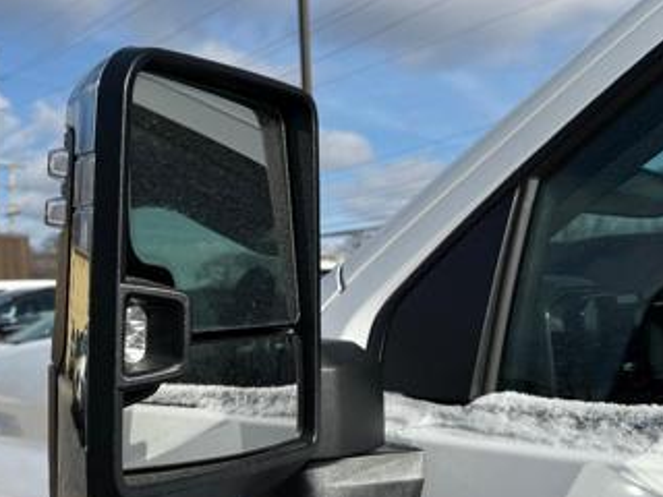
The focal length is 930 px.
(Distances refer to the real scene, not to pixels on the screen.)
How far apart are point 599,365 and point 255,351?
42 cm

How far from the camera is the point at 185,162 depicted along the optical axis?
3.52 ft

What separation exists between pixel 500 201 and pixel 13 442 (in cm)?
119

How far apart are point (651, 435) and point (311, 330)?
15.2 inches

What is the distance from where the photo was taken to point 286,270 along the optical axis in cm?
112

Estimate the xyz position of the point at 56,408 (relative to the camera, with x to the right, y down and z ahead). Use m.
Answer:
(-0.28, 0.17, 0.93)

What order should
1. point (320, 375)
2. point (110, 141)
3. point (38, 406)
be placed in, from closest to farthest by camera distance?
point (110, 141) → point (320, 375) → point (38, 406)

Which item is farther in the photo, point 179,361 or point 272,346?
point 272,346

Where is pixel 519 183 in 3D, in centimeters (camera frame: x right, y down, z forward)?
(24, -8, 124)

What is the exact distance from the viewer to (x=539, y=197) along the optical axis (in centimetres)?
125

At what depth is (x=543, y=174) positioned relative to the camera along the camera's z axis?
1.24 metres

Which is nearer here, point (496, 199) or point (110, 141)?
point (110, 141)

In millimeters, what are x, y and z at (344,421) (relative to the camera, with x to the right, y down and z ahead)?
(15, 207, 1116)

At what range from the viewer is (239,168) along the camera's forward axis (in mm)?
1126

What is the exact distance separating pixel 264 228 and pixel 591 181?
1.40ft

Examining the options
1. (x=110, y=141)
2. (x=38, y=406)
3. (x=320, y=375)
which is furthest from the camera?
(x=38, y=406)

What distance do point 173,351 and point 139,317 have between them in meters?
0.05

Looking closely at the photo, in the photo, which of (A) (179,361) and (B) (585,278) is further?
(B) (585,278)

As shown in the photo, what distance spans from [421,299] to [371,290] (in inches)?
3.3

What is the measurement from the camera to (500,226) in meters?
1.25

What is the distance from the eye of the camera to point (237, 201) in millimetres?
1120

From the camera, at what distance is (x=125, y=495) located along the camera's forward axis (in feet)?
2.78

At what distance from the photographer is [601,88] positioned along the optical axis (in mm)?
1178
